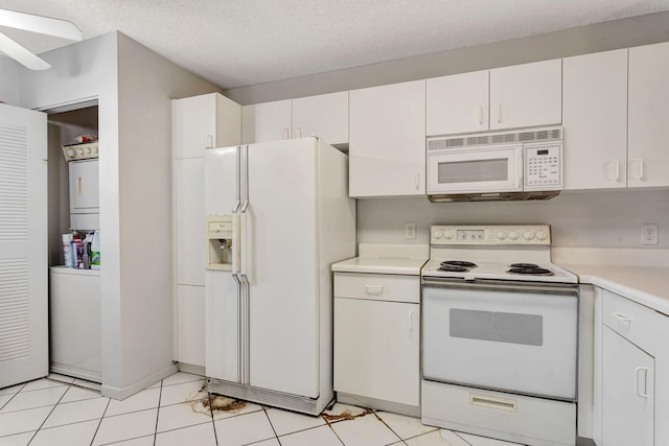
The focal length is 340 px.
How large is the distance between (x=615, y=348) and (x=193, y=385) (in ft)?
8.19

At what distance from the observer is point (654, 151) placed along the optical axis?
6.07 feet

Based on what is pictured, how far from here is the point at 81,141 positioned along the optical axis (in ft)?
8.94

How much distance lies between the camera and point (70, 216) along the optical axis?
2842 mm

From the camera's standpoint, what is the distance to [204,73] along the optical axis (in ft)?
9.52

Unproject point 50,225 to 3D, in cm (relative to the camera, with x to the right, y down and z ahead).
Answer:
(-231, 2, 277)

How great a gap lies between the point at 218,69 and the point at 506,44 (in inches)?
86.9

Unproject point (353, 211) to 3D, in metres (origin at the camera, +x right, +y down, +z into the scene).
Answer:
(0.15, -0.09, 2.66)

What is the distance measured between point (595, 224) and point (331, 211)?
1701 millimetres

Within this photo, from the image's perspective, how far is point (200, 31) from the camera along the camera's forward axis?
7.38 ft

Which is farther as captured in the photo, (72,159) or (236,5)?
(72,159)

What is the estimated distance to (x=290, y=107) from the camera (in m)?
2.63

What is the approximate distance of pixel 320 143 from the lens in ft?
6.76

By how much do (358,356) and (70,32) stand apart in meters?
2.31

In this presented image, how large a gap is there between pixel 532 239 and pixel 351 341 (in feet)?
4.45

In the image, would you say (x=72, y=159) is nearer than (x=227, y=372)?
No

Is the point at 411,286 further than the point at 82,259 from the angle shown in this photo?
No

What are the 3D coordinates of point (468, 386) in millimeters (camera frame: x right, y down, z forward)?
(741, 906, 1884)

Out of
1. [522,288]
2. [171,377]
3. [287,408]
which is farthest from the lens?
[171,377]

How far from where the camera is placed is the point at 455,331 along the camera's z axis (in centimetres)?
191

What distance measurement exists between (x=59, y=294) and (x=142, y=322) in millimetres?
809

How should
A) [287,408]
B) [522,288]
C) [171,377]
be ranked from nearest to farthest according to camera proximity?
1. [522,288]
2. [287,408]
3. [171,377]

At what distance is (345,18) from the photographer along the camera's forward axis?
212cm
